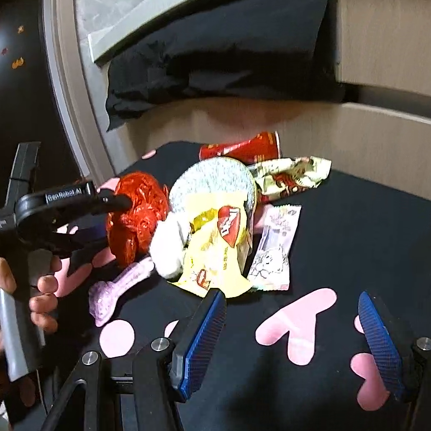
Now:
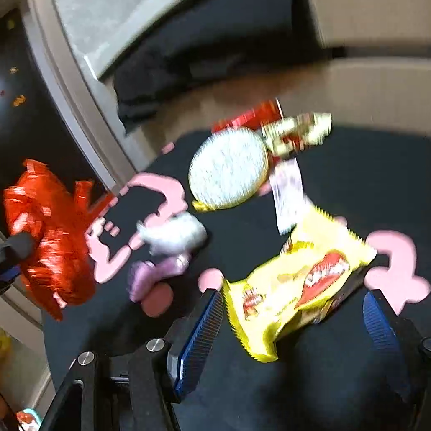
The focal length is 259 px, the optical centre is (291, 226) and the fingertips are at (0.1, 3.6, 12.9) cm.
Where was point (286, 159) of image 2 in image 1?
[276, 199]
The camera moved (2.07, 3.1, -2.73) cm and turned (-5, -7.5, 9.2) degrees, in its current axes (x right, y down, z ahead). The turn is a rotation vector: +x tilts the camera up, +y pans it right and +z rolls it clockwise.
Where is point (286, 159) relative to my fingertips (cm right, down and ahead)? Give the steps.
Match in image 1: (276, 199)
Lens distortion: too large to triangulate
Depth by eye ≈ 32.7 cm
Right of the camera ≈ -0.7 cm
Down from the camera ≈ -8.7 cm
From the fingertips = (right, down, depth) - fingertips = (-0.7, -8.7, 32.7) - (0.1, 3.6, 12.9) = (-0.8, -12.3, 19.8) cm
Would closing now pinch that exact spot? no
